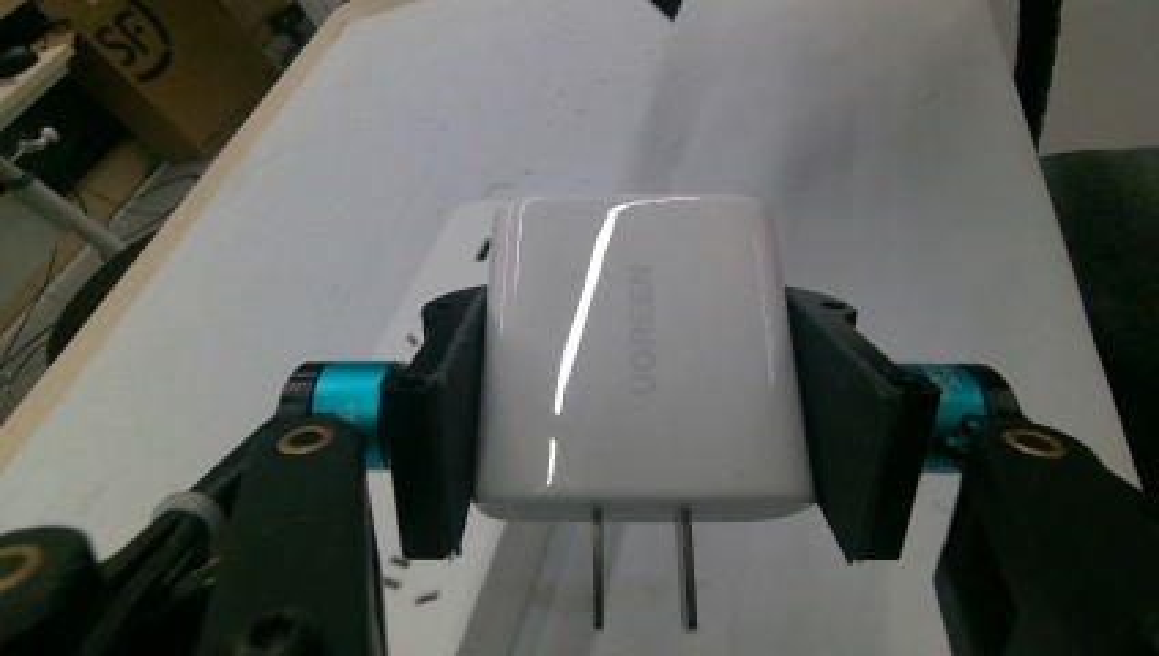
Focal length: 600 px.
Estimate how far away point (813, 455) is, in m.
0.088
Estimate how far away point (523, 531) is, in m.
0.185
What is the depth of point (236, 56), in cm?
235.8
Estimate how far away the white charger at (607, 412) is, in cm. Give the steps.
Real span ≈ 4.9 cm
Edge pixels: (482, 412), (799, 412)
Span in the image = 799 - 482 = 317 px
Distance from the camera = focal length · real span / span in the image = 600 · 4.9 / 317 = 9.3 cm
